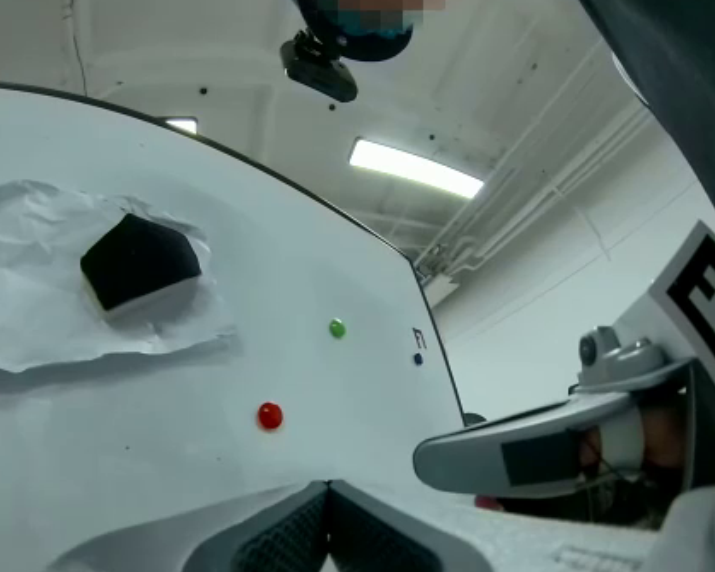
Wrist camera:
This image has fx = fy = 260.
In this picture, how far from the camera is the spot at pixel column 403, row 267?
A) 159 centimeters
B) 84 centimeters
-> B
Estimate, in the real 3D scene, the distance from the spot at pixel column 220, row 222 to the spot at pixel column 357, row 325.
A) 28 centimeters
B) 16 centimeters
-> A
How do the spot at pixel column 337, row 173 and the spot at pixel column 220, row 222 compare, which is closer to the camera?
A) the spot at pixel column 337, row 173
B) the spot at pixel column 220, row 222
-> B
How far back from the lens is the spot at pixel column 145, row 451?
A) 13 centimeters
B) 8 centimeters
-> A
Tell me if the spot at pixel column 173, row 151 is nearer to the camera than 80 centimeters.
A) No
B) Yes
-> B
